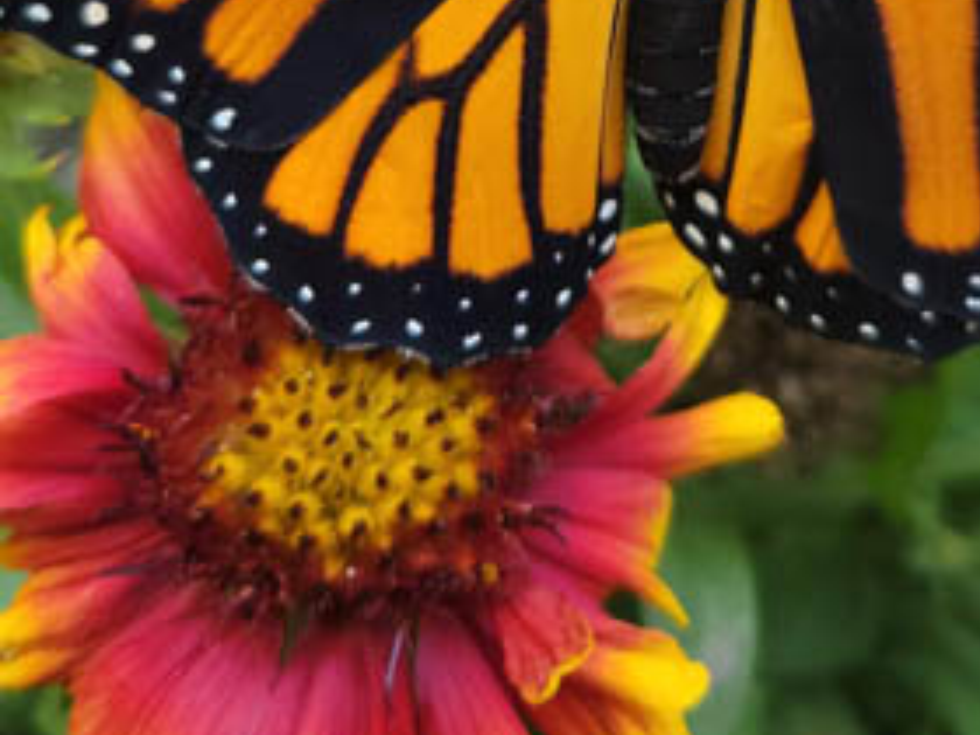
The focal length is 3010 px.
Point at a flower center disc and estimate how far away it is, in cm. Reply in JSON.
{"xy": [337, 463], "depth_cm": 17.7}
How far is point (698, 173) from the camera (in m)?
0.18
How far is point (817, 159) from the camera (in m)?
0.18
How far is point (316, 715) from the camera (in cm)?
17.2
